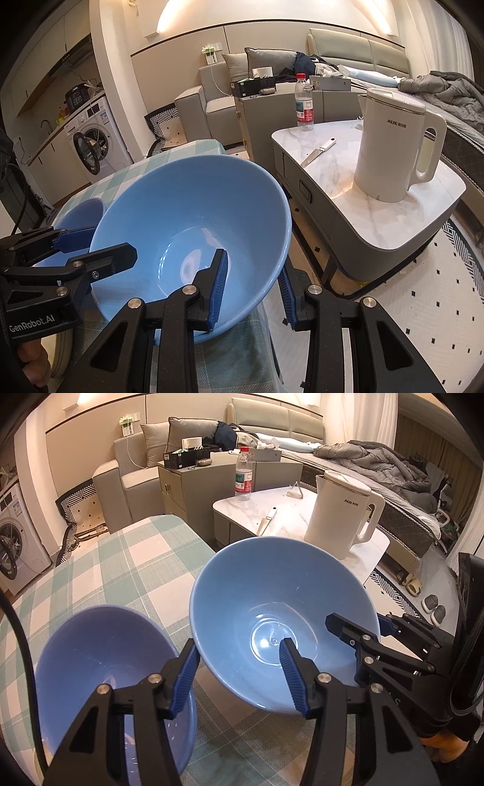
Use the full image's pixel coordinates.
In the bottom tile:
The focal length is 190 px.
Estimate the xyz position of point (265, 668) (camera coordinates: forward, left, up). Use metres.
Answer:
(0.164, -0.023, -0.071)

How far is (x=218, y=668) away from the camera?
0.112 metres

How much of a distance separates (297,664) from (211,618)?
0.257 ft

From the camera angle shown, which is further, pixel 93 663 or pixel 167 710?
pixel 93 663

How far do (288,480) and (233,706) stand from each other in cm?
105.0

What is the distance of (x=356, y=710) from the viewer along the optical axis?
2.38 inches

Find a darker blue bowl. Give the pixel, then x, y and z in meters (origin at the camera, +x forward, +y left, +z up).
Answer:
[100,659], at (0.144, 0.147, -0.069)

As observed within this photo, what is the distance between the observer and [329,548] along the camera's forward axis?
0.453 m

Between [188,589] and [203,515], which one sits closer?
[188,589]

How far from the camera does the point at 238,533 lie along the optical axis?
58.4cm

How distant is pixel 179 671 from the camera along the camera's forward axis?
83mm

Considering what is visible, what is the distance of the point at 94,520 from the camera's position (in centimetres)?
129.4

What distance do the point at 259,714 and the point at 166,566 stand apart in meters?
0.264

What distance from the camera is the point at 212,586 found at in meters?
0.154

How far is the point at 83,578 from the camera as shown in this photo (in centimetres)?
27.3

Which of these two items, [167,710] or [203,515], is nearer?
[167,710]

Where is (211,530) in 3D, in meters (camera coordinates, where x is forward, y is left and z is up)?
(0.831, 0.136, 0.299)

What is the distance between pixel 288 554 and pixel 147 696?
17.3 centimetres

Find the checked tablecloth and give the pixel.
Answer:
(121, 562)
